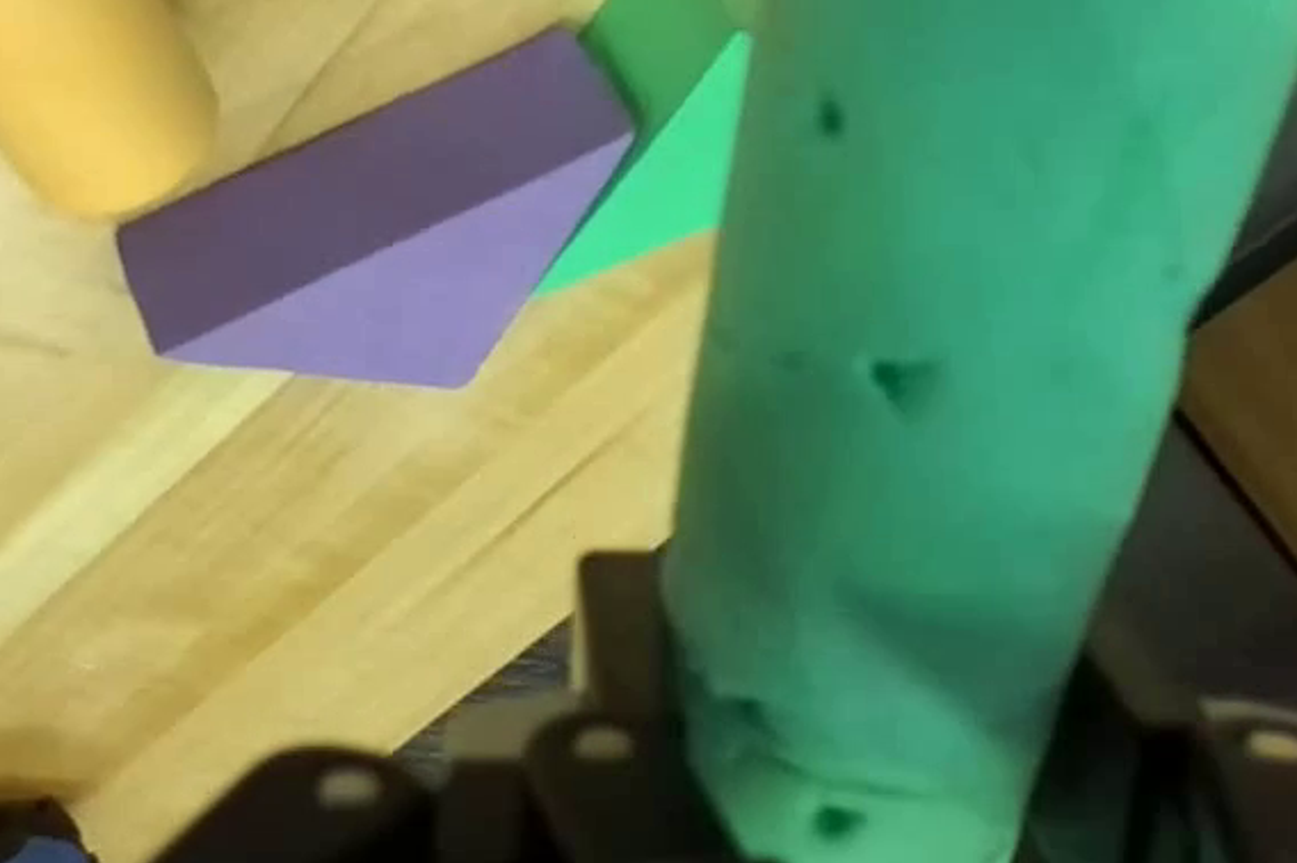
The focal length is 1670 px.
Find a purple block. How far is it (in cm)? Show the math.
Location: (350, 263)
Edge pixels: (174, 358), (621, 155)
Span in the image = sqrt((621 - 174)^2 + (358 - 155)^2) = 491 px
Physical span: about 9.6 cm
Depth = focal length * physical span / span in the image = 1670 * 9.6 / 491 = 32.7 cm
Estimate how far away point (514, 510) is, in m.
0.478
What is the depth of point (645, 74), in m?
0.333
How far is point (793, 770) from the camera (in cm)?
13.8
